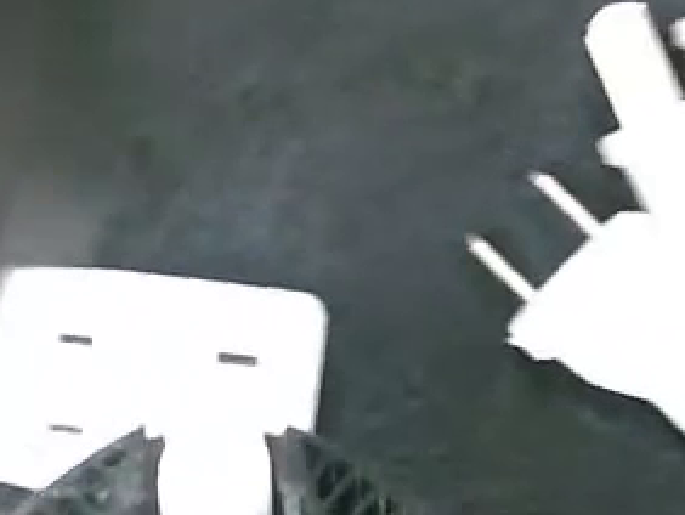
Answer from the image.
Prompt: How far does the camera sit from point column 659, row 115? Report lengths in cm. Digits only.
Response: 15.3

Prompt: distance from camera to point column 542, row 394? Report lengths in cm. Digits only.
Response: 16.8

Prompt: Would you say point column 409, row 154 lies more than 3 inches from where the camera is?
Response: yes

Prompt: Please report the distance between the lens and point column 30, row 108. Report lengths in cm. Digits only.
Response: 16.0

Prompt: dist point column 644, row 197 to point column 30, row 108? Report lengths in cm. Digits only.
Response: 8.9

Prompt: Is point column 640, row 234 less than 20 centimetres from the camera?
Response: yes

